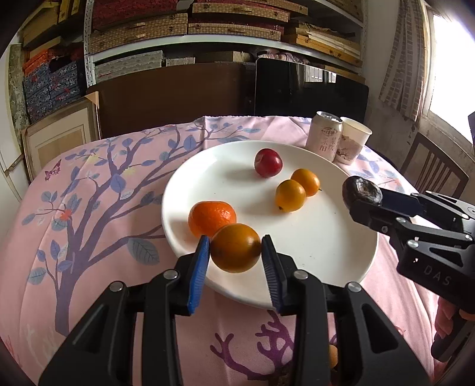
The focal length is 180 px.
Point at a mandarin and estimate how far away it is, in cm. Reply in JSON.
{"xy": [211, 217], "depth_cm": 15.3}
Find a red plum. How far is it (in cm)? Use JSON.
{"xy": [268, 163], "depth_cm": 24.1}
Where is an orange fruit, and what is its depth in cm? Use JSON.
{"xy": [236, 248], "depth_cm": 10.8}
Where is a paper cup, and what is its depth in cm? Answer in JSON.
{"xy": [353, 142], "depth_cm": 28.7}
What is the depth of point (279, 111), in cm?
94.3
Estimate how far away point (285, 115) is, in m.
0.963
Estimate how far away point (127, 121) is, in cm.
79.6
